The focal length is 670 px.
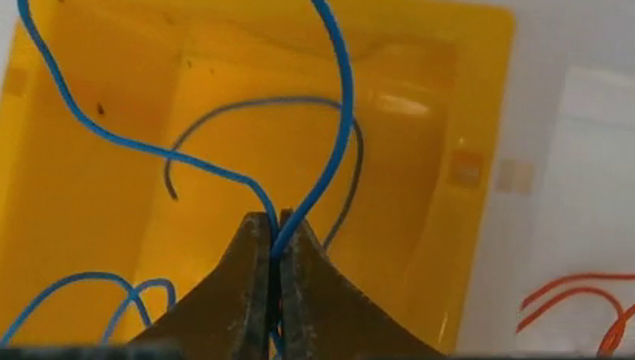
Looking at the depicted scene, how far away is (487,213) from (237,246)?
113mm

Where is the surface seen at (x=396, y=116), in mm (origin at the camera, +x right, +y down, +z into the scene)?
(24, -21, 213)

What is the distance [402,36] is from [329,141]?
78 millimetres

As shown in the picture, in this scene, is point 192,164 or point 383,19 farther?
point 192,164

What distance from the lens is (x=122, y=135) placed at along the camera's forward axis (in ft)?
0.669

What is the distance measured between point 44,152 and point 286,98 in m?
0.082

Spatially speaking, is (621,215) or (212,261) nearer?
(621,215)

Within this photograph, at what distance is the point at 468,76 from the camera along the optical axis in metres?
0.139

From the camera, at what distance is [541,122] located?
0.207 metres

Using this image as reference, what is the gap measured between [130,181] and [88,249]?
2.6 cm

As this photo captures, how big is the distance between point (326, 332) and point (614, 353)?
0.148m

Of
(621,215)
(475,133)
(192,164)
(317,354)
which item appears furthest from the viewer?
(192,164)

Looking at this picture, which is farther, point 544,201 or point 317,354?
point 544,201

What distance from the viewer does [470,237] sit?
0.138 metres

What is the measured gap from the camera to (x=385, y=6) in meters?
0.144

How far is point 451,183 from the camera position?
0.139m

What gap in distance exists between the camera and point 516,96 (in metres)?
0.209

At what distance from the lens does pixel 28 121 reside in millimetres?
162

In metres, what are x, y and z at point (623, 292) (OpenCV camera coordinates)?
(0.088, 0.032, 0.200)

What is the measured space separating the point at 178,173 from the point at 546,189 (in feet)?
0.392

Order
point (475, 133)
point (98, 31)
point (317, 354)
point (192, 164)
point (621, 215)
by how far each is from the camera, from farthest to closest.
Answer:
point (192, 164), point (621, 215), point (98, 31), point (475, 133), point (317, 354)

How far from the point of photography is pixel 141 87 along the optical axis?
8.24 inches

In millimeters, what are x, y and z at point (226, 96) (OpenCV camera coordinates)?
(-32, -29, 227)
